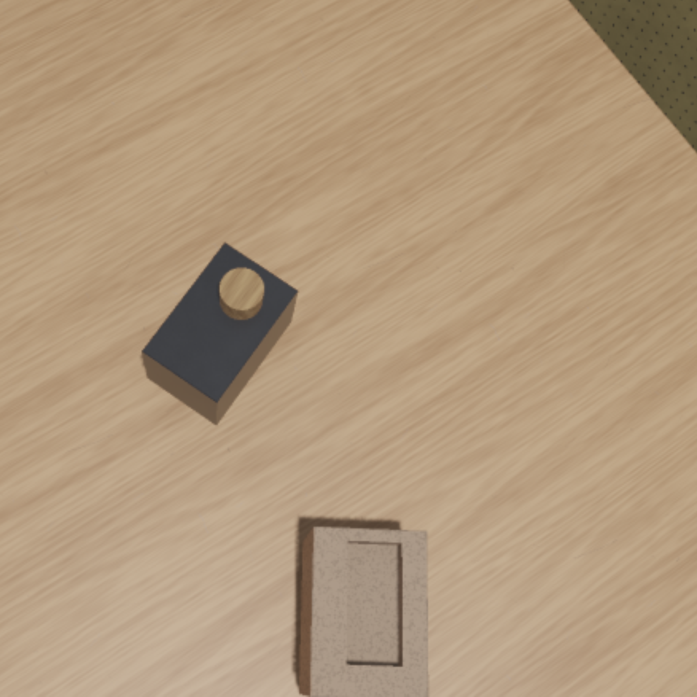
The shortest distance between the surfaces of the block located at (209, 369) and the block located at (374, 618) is 7 centimeters.
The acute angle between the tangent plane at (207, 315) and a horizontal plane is 0°.
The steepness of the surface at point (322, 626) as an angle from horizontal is 0°.
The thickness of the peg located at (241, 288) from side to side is 2 centimeters.
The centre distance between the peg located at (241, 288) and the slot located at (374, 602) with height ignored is 14 centimeters.
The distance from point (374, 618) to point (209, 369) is 12 centimeters.
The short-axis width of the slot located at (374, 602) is 2 centimeters.
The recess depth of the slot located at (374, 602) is 1 centimeter.
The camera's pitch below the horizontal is 72°.
